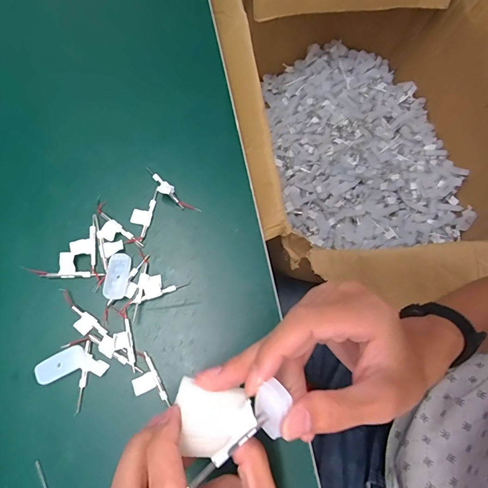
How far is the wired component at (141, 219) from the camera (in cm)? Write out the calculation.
Opposite edges: (156, 190), (139, 241)
True size ~ 5.2 cm
Size in the image = sqrt((156 - 139)**2 + (241 - 190)**2) = 54 px
Focal length ~ 370 px
Distance from the camera = focal length * true size / size in the image = 370 * 5.2 / 54 = 35.6 cm
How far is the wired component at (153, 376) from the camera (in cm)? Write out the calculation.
Opposite edges: (143, 351), (167, 406)
True size ~ 5.2 cm
Size in the image = sqrt((167 - 143)**2 + (406 - 351)**2) = 60 px
Distance from the camera = focal length * true size / size in the image = 370 * 5.2 / 60 = 32.1 cm
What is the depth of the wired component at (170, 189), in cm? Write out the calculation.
Opposite edges: (146, 168), (200, 210)
True size ~ 6.9 cm
Size in the image = sqrt((200 - 146)**2 + (210 - 168)**2) = 68 px
Distance from the camera = focal length * true size / size in the image = 370 * 6.9 / 68 = 37.5 cm
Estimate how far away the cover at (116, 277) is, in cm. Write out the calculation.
Opposite edges: (123, 253), (111, 301)
True size ~ 4.6 cm
Size in the image = sqrt((123 - 111)**2 + (301 - 253)**2) = 49 px
Distance from the camera = focal length * true size / size in the image = 370 * 4.6 / 49 = 34.7 cm
